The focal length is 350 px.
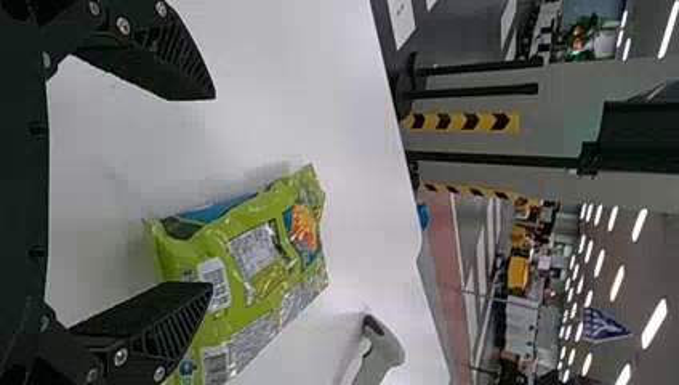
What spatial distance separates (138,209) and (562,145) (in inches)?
101.58

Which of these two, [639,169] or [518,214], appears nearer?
[639,169]

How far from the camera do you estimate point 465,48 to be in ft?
13.288

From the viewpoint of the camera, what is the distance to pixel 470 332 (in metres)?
6.446

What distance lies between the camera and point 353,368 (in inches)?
24.61

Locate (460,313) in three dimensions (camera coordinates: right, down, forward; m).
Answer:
(1.915, 1.947, 5.488)

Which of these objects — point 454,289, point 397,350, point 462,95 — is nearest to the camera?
point 397,350

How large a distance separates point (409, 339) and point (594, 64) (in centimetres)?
252.4

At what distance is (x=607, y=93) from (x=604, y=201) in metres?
0.702

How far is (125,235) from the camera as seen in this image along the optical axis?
26.0cm

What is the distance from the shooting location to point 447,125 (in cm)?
247.0

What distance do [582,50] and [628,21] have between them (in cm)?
312.0

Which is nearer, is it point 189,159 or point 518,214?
point 189,159

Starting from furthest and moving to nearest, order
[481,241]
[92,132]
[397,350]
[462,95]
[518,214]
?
[518,214] > [481,241] > [462,95] > [397,350] > [92,132]

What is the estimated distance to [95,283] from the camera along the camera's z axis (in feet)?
0.804

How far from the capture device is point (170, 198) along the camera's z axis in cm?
28.6

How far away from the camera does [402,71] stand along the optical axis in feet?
8.381

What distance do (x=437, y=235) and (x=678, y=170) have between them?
259.9cm

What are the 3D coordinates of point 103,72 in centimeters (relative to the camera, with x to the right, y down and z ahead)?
(-16.2, -8.1, 23.5)

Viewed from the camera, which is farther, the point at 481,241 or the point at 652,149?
the point at 481,241

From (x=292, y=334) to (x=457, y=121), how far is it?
7.433 ft

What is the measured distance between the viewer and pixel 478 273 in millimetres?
6458

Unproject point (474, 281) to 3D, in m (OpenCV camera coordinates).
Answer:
(2.467, 1.655, 6.322)
